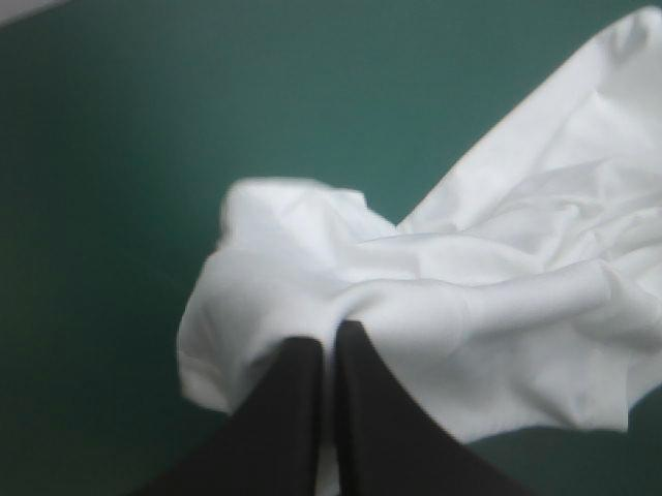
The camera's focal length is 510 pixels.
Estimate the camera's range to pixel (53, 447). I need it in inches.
14.2
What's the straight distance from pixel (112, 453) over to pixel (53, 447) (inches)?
1.6
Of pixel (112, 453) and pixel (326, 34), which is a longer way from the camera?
pixel (326, 34)
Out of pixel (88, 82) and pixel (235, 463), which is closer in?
pixel (235, 463)
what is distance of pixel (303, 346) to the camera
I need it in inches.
4.0
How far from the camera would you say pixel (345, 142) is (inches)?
16.8
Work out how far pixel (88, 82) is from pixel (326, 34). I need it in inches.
8.2
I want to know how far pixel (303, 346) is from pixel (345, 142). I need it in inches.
13.4
